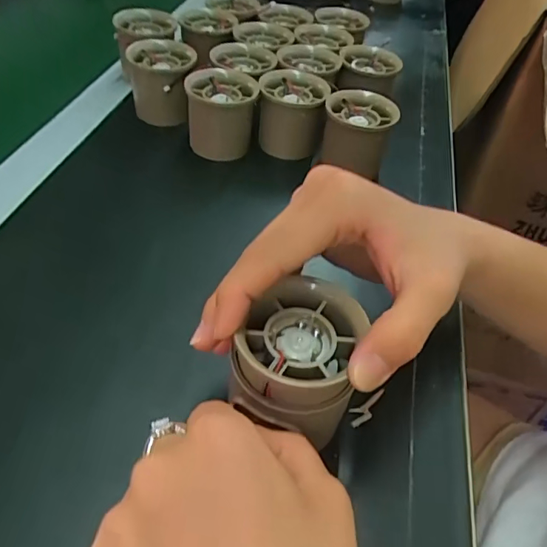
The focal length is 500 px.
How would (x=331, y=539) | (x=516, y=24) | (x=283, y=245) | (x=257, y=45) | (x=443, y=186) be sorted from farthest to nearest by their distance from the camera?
(x=516, y=24) > (x=257, y=45) > (x=443, y=186) > (x=283, y=245) > (x=331, y=539)

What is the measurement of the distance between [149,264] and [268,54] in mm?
213

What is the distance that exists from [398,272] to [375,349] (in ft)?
0.113

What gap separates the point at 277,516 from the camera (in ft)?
0.469

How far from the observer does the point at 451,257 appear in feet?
0.704

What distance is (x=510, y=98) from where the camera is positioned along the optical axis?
1.418 ft

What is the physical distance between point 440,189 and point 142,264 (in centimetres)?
26.3

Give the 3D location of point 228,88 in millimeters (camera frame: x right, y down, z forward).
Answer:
(-36, -148, 396)

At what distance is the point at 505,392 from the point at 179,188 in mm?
515

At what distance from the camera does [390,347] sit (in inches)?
7.30

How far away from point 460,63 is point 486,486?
56.4cm

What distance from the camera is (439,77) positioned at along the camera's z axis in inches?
22.57

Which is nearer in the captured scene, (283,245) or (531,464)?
(283,245)

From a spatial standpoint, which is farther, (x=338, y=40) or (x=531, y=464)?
(x=338, y=40)

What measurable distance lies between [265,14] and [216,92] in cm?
17.0

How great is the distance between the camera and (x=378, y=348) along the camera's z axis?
185mm

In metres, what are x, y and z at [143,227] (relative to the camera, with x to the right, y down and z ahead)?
(-0.113, -0.040, 0.430)

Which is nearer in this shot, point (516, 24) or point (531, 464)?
point (531, 464)

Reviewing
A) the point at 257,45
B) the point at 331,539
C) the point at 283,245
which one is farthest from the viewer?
the point at 257,45

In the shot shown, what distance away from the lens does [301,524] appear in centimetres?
14.5

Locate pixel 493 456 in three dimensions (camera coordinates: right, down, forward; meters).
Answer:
(0.191, 0.159, 0.431)

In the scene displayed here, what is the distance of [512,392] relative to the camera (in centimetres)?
66.8

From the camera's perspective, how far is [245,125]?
37.9 centimetres
